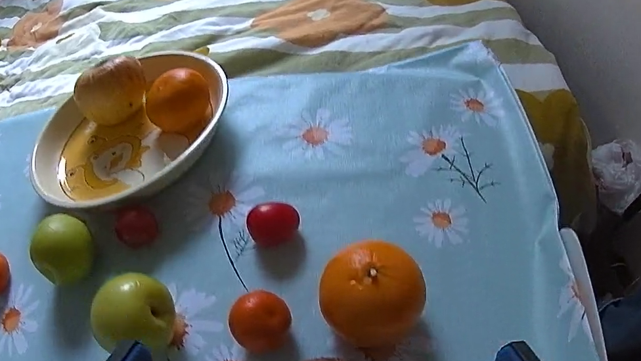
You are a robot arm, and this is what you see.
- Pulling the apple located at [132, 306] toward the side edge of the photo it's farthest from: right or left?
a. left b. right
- b
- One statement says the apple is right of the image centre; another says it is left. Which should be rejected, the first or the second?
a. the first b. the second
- a
